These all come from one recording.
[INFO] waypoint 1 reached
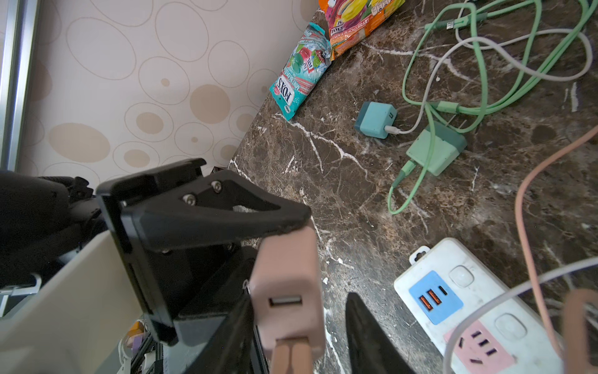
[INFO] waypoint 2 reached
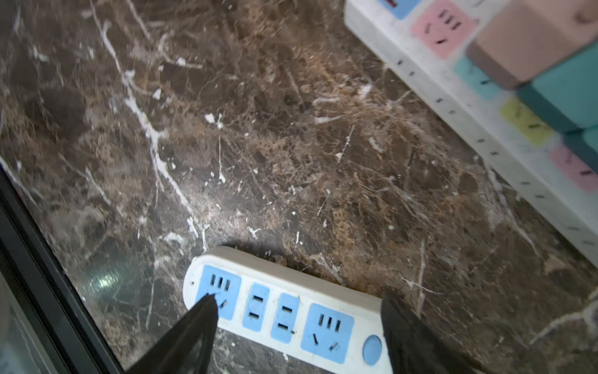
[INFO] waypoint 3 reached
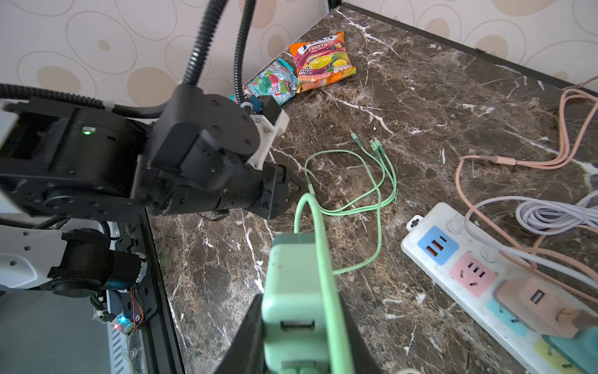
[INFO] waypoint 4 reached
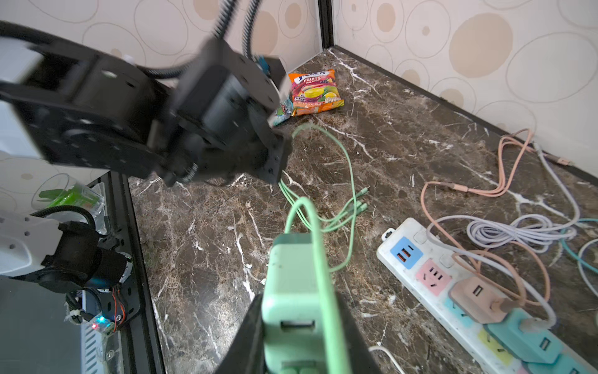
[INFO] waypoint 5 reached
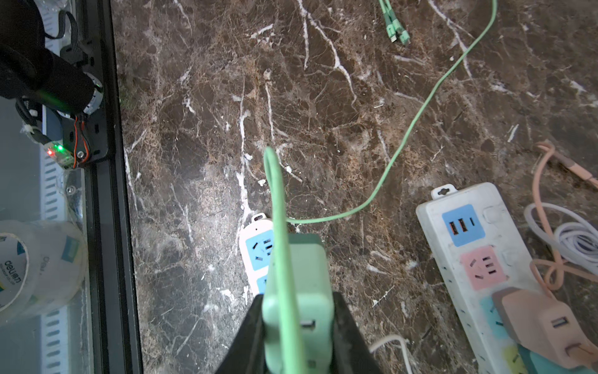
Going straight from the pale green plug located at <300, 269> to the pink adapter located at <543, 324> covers two hundred twelve millimetres.
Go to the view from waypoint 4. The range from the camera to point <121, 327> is three hundred sixty-six millimetres.
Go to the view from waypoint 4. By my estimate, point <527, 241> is three hundred eleven millimetres from the camera.
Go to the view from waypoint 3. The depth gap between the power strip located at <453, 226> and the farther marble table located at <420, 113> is one hundred eleven millimetres.
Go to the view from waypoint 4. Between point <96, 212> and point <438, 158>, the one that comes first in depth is point <438, 158>.
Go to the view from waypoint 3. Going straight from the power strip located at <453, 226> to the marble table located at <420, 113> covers two hundred three millimetres.
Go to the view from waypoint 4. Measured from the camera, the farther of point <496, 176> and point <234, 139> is point <496, 176>.
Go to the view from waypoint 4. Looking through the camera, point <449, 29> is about four hundred twenty-three millimetres away.
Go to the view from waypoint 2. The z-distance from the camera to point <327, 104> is one hundred ninety-one millimetres.
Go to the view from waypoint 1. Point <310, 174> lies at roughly three hundred eighty-nine millimetres from the camera.
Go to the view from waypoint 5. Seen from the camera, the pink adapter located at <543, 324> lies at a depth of one hundred sixty millimetres.
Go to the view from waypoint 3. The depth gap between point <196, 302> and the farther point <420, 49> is sixty-seven millimetres.
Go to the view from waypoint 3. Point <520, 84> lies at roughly three hundred thirty-eight millimetres from the camera.
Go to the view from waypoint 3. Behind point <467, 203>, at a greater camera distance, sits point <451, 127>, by seventy-five millimetres.
